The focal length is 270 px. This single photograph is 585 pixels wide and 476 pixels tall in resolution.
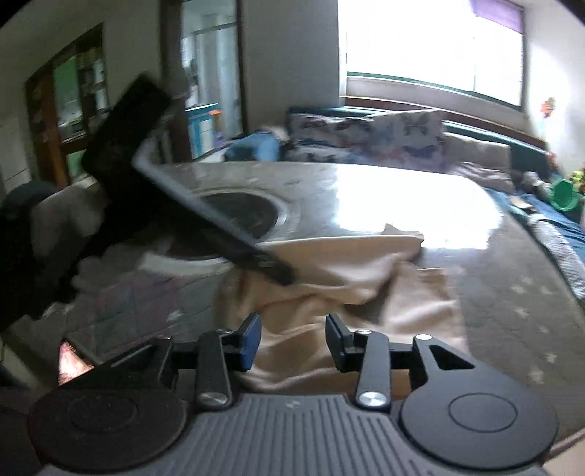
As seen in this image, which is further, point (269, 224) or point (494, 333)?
point (269, 224)

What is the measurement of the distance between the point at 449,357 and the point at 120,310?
31.7 cm

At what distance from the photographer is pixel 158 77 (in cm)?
191.0

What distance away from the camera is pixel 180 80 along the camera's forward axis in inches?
81.12

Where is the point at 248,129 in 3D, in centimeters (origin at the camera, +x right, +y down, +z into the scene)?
(-37.2, -104.1, 208.2)

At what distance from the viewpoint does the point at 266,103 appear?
193.7 centimetres

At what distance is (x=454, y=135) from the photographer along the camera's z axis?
155.5cm

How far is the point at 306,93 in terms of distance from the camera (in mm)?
1843

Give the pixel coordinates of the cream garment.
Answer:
(329, 278)

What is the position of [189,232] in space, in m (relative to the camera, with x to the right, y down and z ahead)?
(-0.055, -0.011, 0.138)

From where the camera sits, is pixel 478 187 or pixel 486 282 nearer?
pixel 486 282

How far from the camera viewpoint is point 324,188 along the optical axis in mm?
537

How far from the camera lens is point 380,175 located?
0.606m

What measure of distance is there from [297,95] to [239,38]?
708mm

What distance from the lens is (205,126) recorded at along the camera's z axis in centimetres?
312.5

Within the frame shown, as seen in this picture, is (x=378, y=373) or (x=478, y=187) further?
(x=478, y=187)

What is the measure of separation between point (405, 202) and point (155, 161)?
104.14 inches

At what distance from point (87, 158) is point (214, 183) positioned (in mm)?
495
